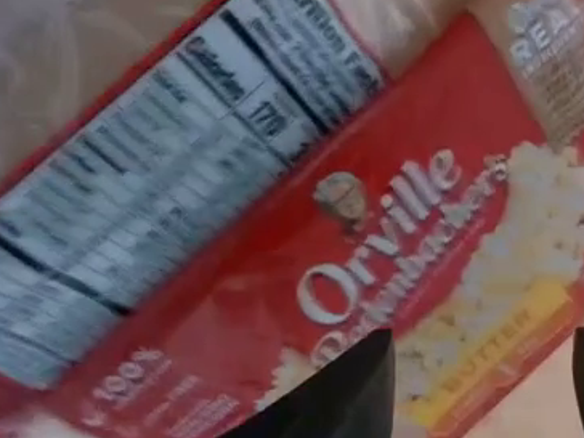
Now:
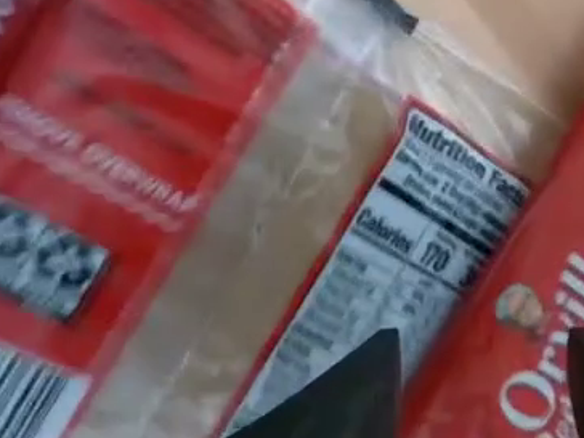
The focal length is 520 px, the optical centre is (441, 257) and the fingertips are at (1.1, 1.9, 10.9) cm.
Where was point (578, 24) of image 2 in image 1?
out of view
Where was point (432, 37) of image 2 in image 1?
out of view
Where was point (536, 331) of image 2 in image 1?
[353, 226]
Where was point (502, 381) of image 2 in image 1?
[305, 267]
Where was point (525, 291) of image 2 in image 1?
[351, 182]
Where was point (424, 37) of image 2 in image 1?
out of view
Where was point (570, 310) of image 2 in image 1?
[394, 217]
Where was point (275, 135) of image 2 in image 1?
out of view
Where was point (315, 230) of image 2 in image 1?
[134, 34]
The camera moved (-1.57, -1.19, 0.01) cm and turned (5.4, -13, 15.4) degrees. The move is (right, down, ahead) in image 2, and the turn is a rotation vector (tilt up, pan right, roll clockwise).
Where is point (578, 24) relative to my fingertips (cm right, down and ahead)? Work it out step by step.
Same point in image 1: out of view, so can't triangulate
Estimated depth ≈ 13.4 cm
Right of the camera = (x - centre x) · depth / focal length = (578 - 441) · 13.4 / 520 = 3.5 cm
Down from the camera = (y - centre y) · depth / focal length = (24 - 257) · 13.4 / 520 = -6.0 cm
Offset = (right, down, depth) - fingertips = (3.5, -6.0, 13.4) - (1.1, 1.9, 10.9) = (2.4, -7.9, 2.5) cm
Between the fingers? no
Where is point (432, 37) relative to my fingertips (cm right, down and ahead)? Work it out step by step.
Same point in image 1: out of view, so can't triangulate
Estimated depth ≈ 12.4 cm
Right of the camera = (x - centre x) · depth / focal length = (432 - 441) · 12.4 / 520 = -0.2 cm
Down from the camera = (y - centre y) · depth / focal length = (37 - 257) · 12.4 / 520 = -5.2 cm
Offset = (right, down, depth) - fingertips = (-0.2, -5.2, 12.4) - (1.1, 1.9, 10.9) = (-1.3, -7.1, 1.5) cm
Between the fingers? no
